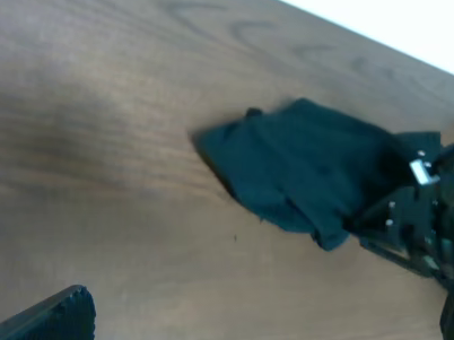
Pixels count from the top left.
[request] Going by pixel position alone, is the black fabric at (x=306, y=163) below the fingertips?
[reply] no
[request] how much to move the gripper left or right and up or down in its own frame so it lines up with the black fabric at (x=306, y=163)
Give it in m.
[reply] right: 0.047 and down: 0.090
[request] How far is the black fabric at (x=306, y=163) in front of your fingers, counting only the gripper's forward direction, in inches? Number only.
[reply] 11.4
